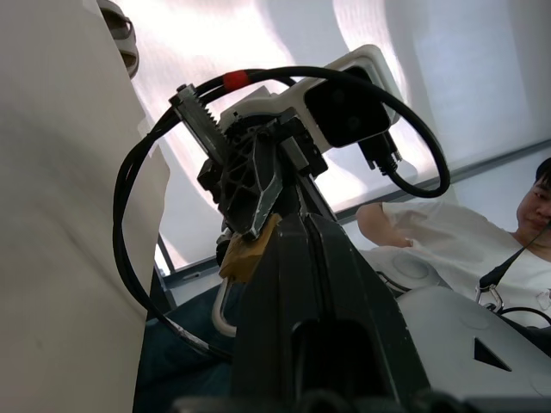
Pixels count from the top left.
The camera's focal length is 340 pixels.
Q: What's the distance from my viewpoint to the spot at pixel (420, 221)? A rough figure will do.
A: 92 centimetres
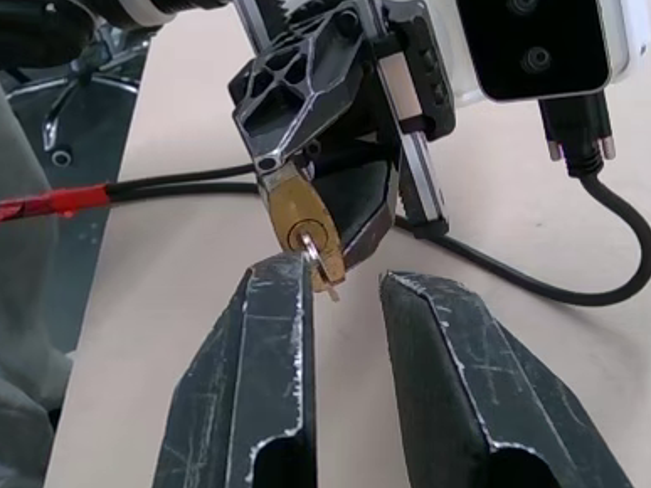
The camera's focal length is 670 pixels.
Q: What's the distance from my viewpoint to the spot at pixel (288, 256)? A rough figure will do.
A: 9 centimetres
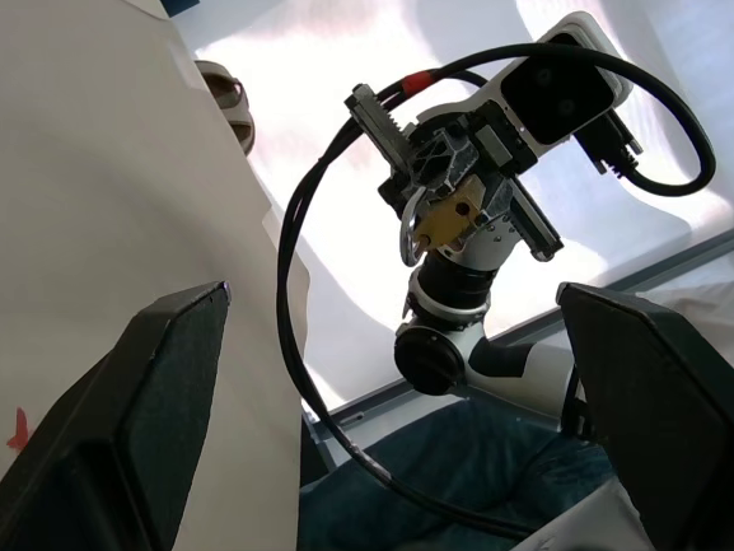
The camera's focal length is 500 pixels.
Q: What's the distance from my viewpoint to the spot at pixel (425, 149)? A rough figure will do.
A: 20 centimetres
